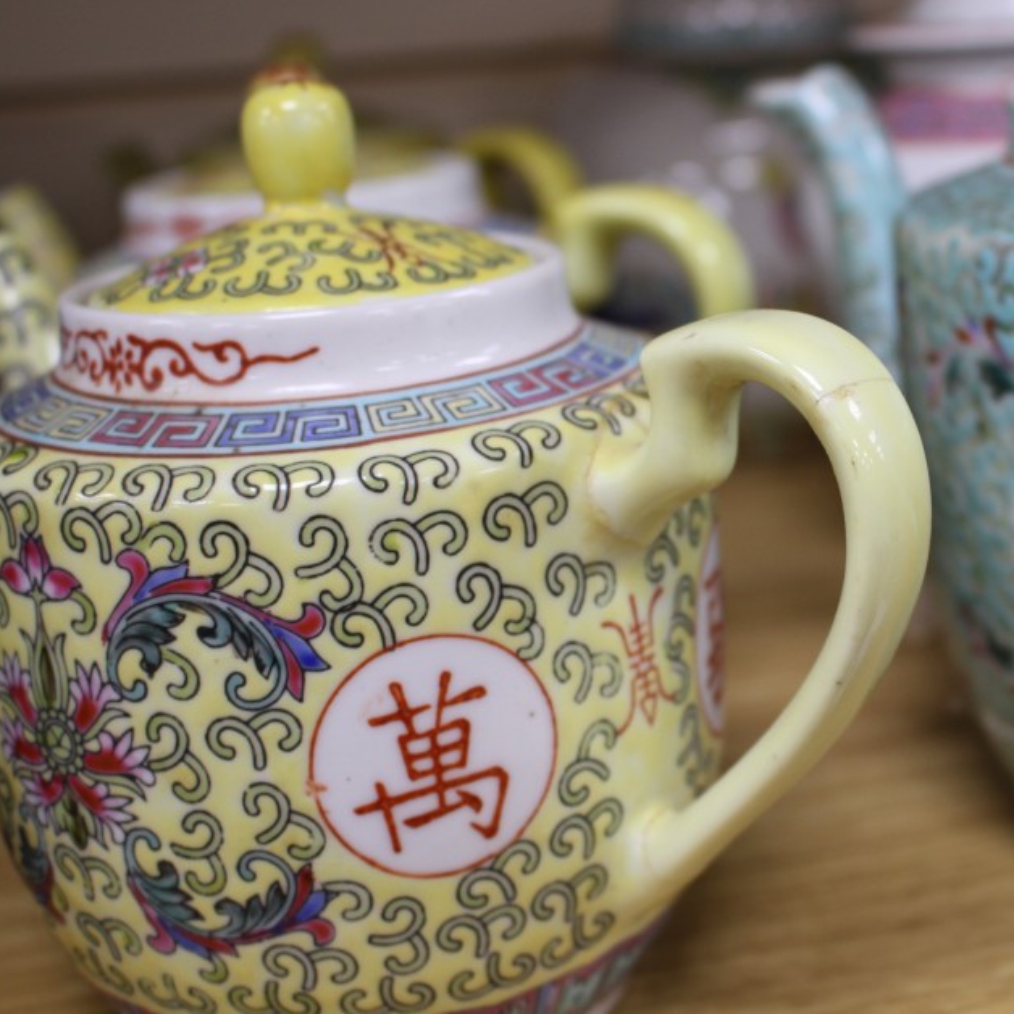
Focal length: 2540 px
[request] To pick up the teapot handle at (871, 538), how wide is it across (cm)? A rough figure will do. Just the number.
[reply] 5
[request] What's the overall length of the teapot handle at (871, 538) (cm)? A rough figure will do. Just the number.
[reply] 8
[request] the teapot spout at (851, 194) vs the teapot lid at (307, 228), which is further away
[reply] teapot spout
